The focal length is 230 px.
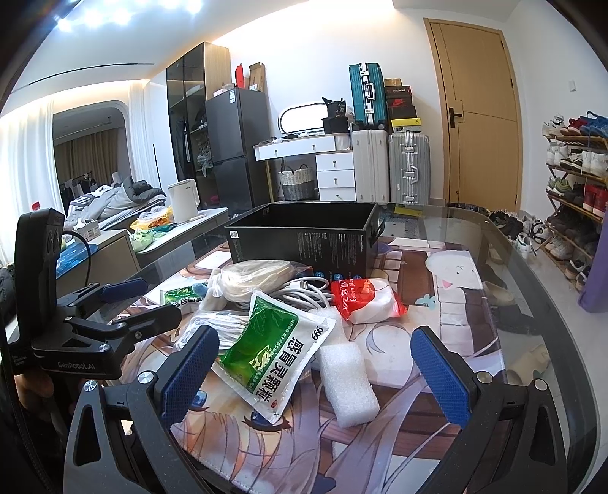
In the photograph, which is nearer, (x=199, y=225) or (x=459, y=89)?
(x=199, y=225)

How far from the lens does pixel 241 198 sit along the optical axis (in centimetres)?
240.1

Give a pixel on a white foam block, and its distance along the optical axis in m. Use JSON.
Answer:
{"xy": [348, 384], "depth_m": 0.123}

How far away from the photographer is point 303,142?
1.92 m

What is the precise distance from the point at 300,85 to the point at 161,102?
1.99 m

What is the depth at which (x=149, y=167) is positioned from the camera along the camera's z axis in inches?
104.04

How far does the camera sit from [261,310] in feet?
0.54

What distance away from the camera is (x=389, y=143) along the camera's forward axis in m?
1.66

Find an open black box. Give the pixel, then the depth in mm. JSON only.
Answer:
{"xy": [304, 236], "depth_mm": 245}

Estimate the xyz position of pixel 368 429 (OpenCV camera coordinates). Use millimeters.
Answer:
(33, 105, 118)

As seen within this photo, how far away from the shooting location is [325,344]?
151 millimetres

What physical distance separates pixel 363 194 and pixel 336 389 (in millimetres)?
1998

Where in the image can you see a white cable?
[304, 288]

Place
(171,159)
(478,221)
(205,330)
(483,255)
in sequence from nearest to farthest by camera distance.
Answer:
(205,330) → (483,255) → (478,221) → (171,159)

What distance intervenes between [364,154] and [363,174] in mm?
178

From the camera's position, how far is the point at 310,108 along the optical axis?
6.687 ft

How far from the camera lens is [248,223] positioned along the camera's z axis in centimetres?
32.3

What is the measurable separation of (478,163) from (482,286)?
2336 millimetres

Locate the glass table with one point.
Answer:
(532,304)

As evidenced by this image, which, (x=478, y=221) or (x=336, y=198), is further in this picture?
(x=336, y=198)

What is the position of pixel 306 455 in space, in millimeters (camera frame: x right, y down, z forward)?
(-5, 115, 105)

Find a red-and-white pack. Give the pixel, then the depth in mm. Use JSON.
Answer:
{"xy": [361, 300], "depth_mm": 208}
